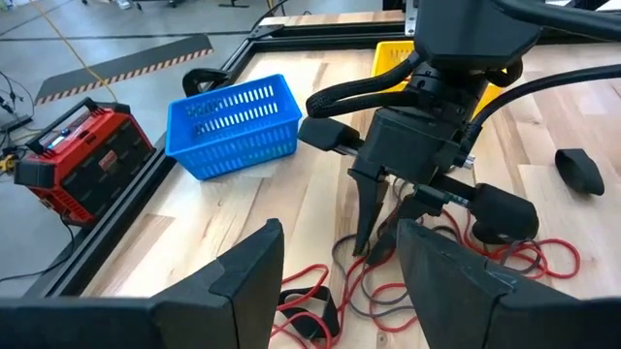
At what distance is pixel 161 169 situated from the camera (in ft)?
1.263

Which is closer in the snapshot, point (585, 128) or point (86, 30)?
point (585, 128)

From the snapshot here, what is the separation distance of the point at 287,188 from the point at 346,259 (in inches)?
4.32

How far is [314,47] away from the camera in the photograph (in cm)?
58.0

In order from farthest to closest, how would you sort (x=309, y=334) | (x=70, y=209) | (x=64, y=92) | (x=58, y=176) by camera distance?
(x=64, y=92)
(x=70, y=209)
(x=58, y=176)
(x=309, y=334)

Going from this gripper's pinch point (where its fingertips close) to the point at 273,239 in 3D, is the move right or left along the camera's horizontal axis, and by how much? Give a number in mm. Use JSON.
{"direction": "left", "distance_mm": 21}

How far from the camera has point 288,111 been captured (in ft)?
1.320

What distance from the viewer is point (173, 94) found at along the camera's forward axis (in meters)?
2.266

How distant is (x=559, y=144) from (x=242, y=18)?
3.394 meters

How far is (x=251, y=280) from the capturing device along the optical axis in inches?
2.68

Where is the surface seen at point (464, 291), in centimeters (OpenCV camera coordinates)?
(3.2, 2.4, 6.7)

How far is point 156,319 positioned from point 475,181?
1.131 ft

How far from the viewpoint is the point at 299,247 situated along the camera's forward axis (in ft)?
0.973

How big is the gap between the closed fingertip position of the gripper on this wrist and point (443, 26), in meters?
0.131

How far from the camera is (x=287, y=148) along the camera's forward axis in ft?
1.243

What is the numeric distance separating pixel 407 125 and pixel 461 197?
0.087m

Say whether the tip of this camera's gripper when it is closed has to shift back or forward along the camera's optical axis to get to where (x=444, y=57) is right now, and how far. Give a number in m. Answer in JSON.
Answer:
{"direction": "forward", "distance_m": 0.065}

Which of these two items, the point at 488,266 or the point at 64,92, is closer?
the point at 488,266

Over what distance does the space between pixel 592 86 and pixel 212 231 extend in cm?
50.5

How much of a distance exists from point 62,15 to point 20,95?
2247 millimetres

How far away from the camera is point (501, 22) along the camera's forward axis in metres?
0.157

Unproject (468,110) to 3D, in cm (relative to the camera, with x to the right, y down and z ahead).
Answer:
(10.3, -4.5, 20.8)

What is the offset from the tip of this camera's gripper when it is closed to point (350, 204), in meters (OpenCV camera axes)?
(0.028, 0.008, 0.215)

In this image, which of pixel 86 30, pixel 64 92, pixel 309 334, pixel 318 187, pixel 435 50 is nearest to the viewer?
pixel 435 50

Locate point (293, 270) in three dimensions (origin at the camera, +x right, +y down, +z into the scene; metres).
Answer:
(-0.018, 0.084, 0.281)

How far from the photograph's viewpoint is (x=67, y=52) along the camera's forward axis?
3.142 metres

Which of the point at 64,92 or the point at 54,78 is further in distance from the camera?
the point at 54,78
